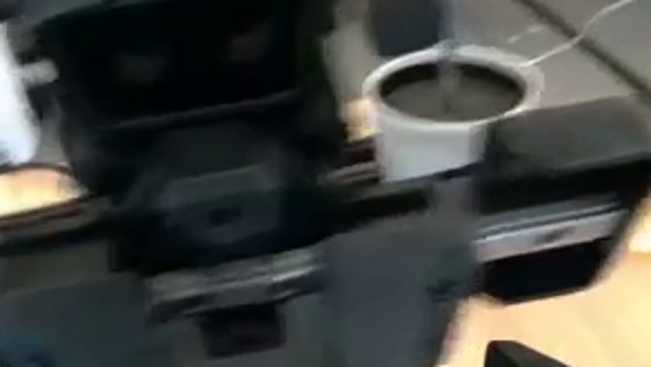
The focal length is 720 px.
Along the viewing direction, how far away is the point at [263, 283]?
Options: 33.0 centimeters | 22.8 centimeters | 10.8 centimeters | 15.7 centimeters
15.7 centimeters
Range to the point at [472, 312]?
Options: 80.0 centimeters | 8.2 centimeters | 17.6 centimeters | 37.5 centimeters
37.5 centimeters
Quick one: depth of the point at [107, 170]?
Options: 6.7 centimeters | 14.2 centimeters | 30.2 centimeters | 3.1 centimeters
14.2 centimeters
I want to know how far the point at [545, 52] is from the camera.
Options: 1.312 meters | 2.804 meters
2.804 meters
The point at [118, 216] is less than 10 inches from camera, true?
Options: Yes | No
Yes
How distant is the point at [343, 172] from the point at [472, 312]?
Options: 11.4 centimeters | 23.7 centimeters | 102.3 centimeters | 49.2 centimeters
23.7 centimeters
